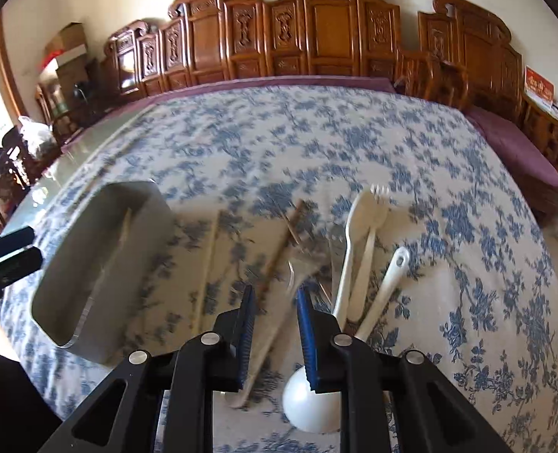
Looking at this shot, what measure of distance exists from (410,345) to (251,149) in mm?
331

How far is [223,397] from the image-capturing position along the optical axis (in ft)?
0.468

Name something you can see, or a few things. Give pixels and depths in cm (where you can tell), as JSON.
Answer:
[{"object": "white plastic fork", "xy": [370, 246], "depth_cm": 21.4}, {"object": "white spoon", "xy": [378, 307], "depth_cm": 17.6}, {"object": "purple cushion", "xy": [509, 145]}, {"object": "brown chopstick", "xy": [281, 246], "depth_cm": 23.1}, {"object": "pale chopstick", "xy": [206, 273], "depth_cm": 21.8}, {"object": "metal fork", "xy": [297, 269], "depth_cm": 21.3}]

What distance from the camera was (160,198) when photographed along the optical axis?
238mm

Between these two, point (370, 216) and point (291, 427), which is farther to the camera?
point (370, 216)

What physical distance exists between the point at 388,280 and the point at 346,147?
22.7cm

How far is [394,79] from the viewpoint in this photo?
0.914 m

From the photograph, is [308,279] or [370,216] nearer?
[308,279]

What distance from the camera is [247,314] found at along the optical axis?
0.095m

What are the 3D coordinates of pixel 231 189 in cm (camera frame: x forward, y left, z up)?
(29.6, 6.0, 4.7)

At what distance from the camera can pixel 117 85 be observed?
127.2 cm

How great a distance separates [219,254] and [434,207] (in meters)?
0.254

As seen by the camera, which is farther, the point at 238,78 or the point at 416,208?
the point at 238,78

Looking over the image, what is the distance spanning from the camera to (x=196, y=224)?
26.3 centimetres

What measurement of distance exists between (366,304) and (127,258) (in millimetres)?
221

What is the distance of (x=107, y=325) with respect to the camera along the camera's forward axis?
16.0 centimetres

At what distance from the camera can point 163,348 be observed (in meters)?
0.170

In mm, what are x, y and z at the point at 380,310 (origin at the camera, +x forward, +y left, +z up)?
(175, -84, -68)
